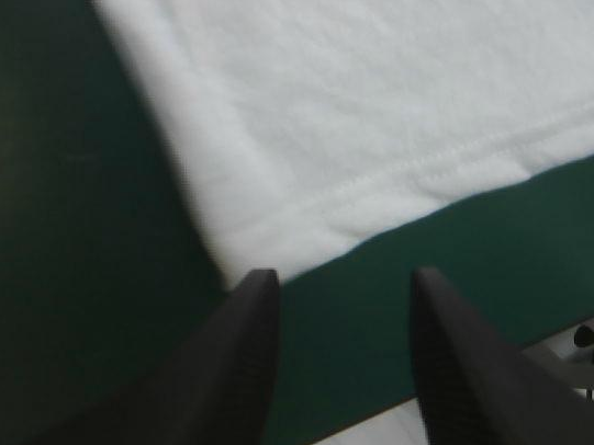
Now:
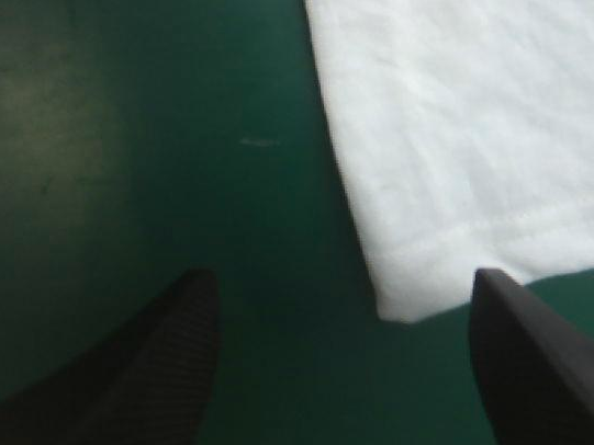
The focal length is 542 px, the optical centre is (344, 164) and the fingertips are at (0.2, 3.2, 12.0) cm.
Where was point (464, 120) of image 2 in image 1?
[275, 113]
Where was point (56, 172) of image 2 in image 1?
out of view
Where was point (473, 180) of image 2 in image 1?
[293, 164]
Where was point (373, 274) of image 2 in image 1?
[215, 258]
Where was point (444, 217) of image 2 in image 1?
[272, 200]
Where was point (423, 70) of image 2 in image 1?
[227, 74]
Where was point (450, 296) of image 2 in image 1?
[287, 269]
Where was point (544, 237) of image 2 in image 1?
[362, 203]
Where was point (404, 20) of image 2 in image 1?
[199, 32]
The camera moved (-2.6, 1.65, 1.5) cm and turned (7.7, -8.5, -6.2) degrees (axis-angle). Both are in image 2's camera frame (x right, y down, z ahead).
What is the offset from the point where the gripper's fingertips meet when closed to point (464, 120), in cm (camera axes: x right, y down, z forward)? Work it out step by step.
Match in image 1: (275, 113)
Lens distortion: small
Corrected for the turn = (275, 113) rotated by (-7.7, 8.5, 6.2) degrees = (358, 183)
Shift in x = 358 - 464 = -106 px
Pixels from centre = 358 - 344 = 14 px
Depth = (focal length * move right - pixels from centre * move ahead) / shift = (542 * (-2.6) - 14 * 1.5) / (-106) = (-1409.2 - 21) / (-106) = -1430.2 / (-106) = 13.5 cm
Right of the camera = (x - centre x) * depth / focal length = (464 - 344) * 13.5 / 542 = 3.0 cm
Down from the camera = (y - centre y) * depth / focal length = (120 - 164) * 13.5 / 542 = -1.1 cm
Offset = (right, down, depth) - fingertips = (3.0, -1.1, 13.5) - (0.2, 3.2, 12.0) = (2.8, -4.3, 1.5) cm
If I closed now, would that point be between the fingertips? no
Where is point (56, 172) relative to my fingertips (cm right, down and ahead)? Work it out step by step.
Match in image 1: out of view, so can't triangulate
Depth by eye: about 12.8 cm
Right of the camera = (x - centre x) * depth / focal length = (56 - 344) * 12.8 / 542 = -6.8 cm
Down from the camera = (y - centre y) * depth / focal length = (172 - 164) * 12.8 / 542 = 0.2 cm
Offset = (right, down, depth) - fingertips = (-6.8, 0.2, 12.8) - (0.2, 3.2, 12.0) = (-7.0, -3.0, 0.8) cm
If I closed now, would that point be between the fingertips? no
